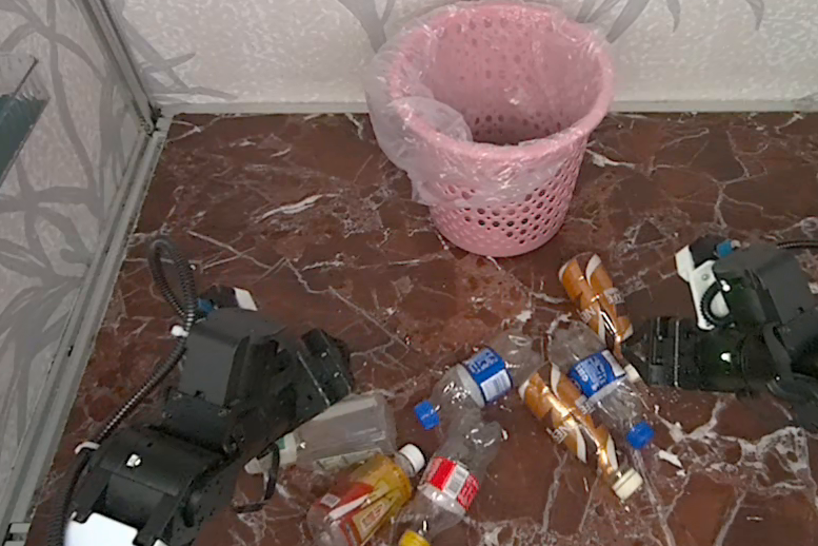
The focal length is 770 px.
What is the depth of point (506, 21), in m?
1.016
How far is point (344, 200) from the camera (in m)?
1.130
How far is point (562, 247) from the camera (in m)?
1.074
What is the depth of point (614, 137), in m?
1.213
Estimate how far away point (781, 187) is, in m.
1.156
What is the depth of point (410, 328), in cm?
99.5
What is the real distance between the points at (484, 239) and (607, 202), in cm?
21.6
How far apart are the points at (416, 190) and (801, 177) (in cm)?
59.9
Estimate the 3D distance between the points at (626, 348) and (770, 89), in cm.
66.8
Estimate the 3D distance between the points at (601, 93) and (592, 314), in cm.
27.1
